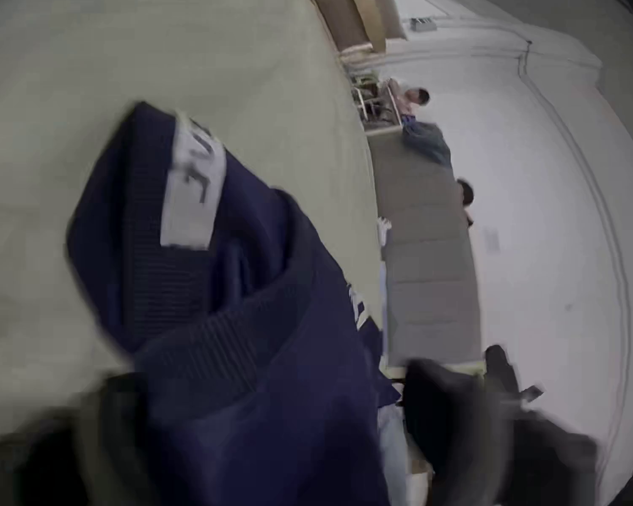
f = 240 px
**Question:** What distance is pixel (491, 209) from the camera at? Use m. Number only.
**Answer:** 1.988

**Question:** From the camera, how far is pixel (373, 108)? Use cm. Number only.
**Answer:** 247.4

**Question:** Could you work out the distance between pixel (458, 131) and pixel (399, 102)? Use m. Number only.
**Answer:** 0.802

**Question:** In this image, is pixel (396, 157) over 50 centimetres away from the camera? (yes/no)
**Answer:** Yes

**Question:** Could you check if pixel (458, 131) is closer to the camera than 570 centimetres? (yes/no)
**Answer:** Yes

